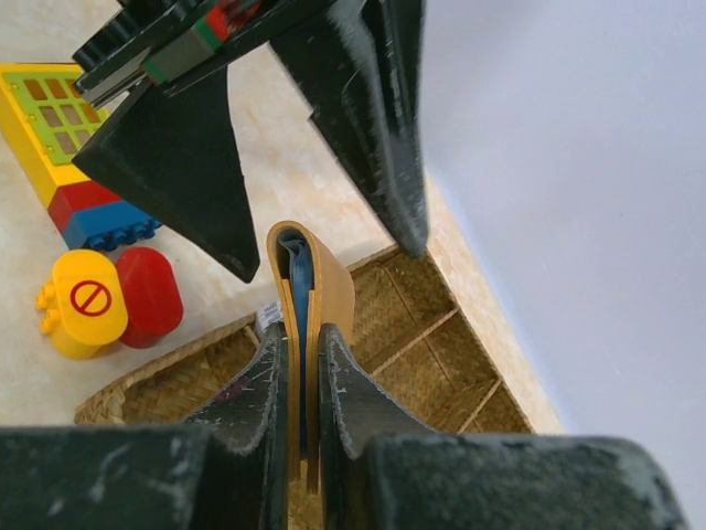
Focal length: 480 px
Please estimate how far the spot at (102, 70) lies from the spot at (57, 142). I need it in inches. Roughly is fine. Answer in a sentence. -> The Euclidean distance from the spot at (102, 70) to the spot at (57, 142) measures 9 in.
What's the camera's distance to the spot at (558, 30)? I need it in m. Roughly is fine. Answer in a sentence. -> From the viewpoint of this photo, the spot at (558, 30) is 0.62 m away.
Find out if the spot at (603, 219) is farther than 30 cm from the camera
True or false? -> true
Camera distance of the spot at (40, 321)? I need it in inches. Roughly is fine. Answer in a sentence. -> Seen from the camera, the spot at (40, 321) lies at a depth of 11 in.
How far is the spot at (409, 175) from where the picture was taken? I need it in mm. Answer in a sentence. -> The estimated depth of the spot at (409, 175) from the camera is 145 mm.
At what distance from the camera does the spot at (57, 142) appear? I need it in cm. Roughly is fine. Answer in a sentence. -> The z-distance from the camera to the spot at (57, 142) is 30 cm.
